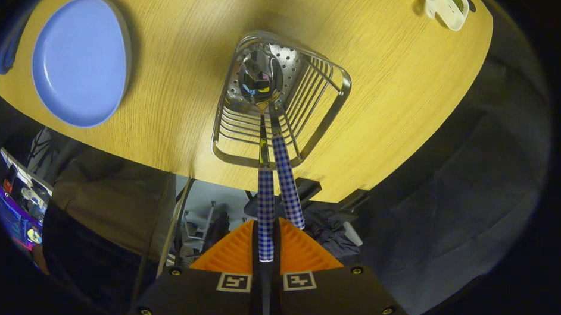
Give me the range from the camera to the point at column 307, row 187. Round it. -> 0.38 m.
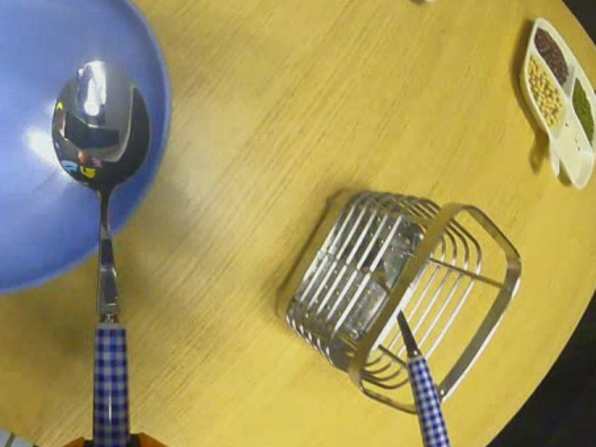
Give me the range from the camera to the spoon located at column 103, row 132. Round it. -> 0.16 m.
